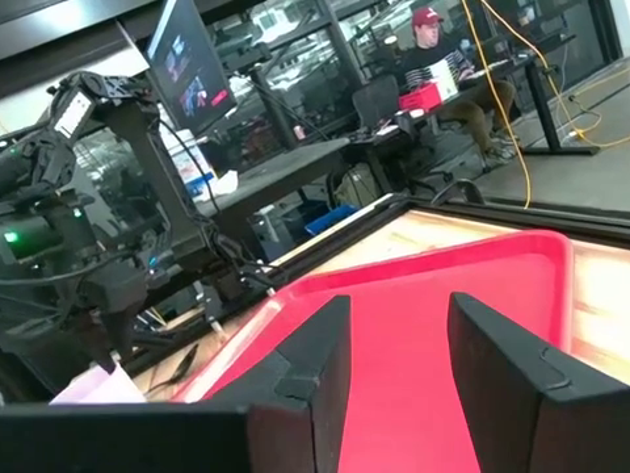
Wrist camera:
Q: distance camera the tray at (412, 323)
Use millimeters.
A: 463 mm
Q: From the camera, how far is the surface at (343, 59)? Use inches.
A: 140.9 in
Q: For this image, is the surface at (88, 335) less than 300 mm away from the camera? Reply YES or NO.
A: NO
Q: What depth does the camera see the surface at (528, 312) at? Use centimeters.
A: 38.2 cm
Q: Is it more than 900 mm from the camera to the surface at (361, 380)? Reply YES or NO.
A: NO
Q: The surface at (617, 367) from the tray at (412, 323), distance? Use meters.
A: 0.211 m
